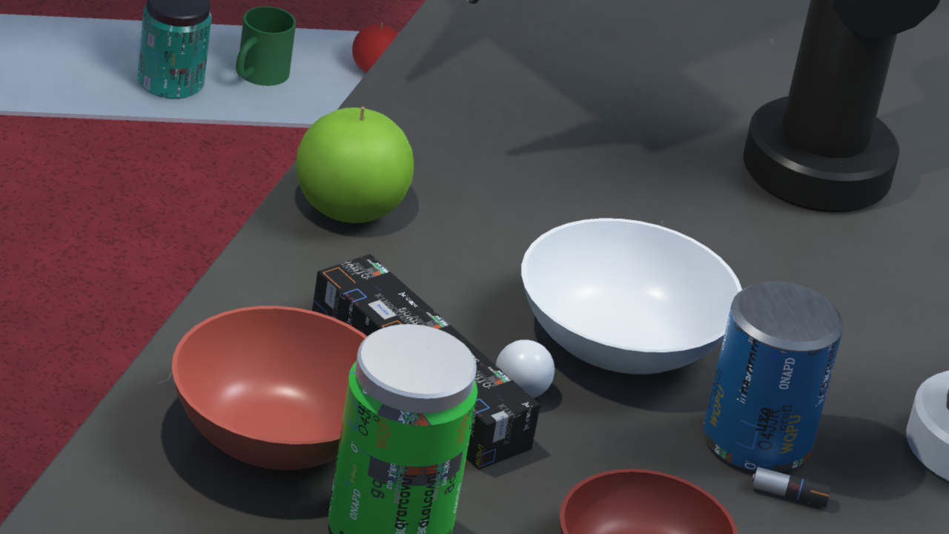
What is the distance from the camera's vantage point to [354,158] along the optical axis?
7.359 feet

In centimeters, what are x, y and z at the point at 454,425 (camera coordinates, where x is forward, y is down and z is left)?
(193.8, 9.6, 1.2)

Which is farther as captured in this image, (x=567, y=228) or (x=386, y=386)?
(x=567, y=228)

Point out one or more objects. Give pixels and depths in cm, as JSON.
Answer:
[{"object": "ball", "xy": [528, 366], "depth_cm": 212.8}, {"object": "bowl", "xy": [629, 294], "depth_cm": 225.7}]

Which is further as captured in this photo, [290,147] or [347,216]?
[290,147]

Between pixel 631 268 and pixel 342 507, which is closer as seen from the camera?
pixel 342 507

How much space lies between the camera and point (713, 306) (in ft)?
7.308

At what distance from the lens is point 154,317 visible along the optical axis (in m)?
3.685

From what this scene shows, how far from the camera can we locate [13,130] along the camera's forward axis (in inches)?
155.66

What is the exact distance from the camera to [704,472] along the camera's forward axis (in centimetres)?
211.7

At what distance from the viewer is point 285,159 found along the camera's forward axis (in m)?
3.986

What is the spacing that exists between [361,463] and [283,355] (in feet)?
0.604

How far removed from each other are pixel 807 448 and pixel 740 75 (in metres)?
0.490

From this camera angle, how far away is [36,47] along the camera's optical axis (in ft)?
13.462

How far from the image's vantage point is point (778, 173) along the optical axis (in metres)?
2.384

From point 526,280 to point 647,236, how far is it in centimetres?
12.0

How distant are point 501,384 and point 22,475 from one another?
4.672 feet

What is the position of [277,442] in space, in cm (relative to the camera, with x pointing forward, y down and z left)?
(199.9, 10.9, 12.3)
